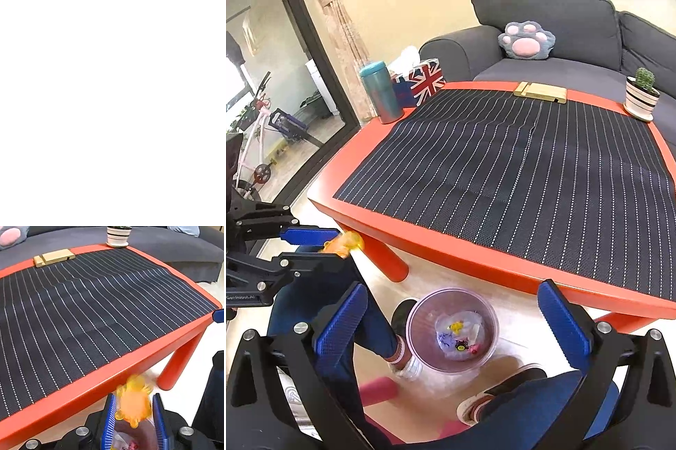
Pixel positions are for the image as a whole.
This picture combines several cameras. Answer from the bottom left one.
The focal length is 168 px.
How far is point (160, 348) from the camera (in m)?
0.27
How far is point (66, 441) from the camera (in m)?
0.07
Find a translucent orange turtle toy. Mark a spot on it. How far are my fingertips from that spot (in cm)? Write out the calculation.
Where the fingertips would meet: pixel (133, 402), depth: about 13.1 cm
Translucent orange turtle toy: pixel (133, 405), depth: about 11.5 cm
Ahead = object depth - fingertip depth = 11.5 - 13.1 = -1.6 cm
Right of the fingertips: about 0.0 cm
Down from the fingertips: about -0.1 cm
Total distance = sqrt(ahead^2 + right^2 + down^2) = sqrt((-1.6)^2 + 0.0^2 + (-0.1)^2) = 1.6 cm
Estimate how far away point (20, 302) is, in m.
0.27
